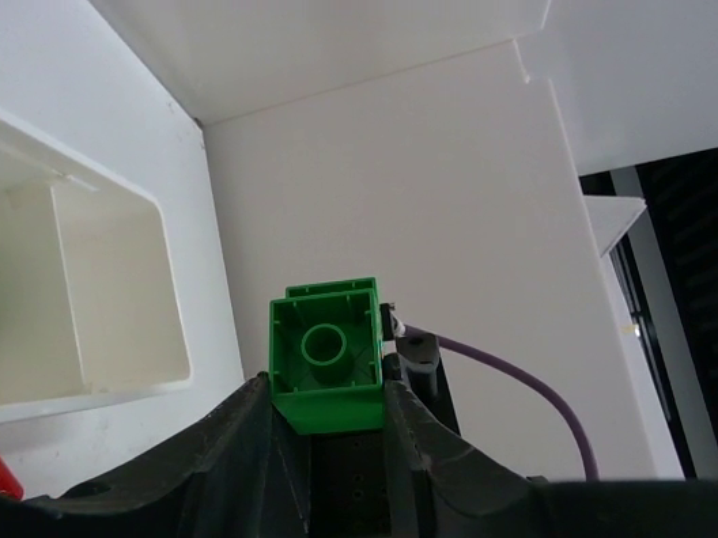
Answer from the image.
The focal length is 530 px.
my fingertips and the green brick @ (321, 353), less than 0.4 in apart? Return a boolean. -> False
